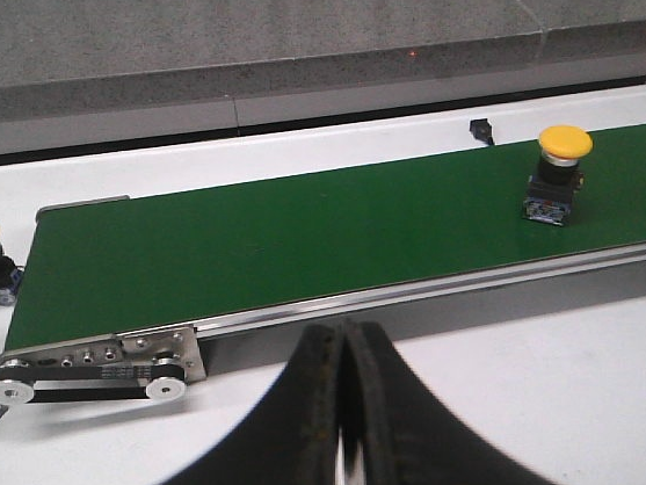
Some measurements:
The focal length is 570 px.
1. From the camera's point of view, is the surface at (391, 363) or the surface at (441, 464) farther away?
the surface at (391, 363)
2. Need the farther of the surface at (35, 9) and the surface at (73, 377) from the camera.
the surface at (35, 9)
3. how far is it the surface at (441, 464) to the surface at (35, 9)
0.843m
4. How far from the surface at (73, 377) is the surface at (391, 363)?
0.348m
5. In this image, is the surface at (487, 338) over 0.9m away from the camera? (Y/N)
N
